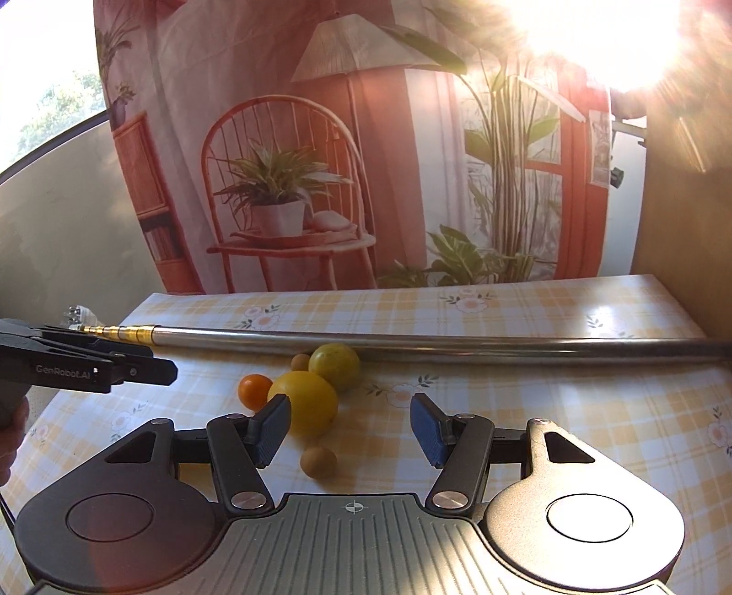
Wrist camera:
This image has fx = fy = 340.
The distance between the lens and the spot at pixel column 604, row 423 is 0.22 m.
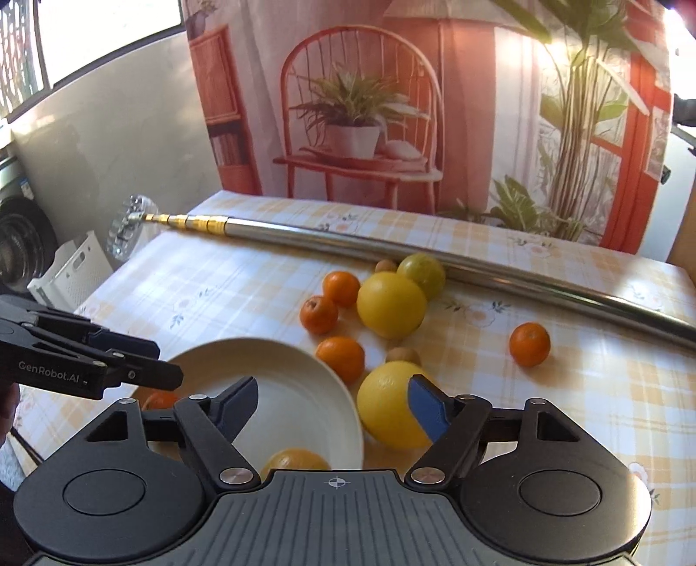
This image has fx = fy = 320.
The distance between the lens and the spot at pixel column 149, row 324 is 0.34 m.
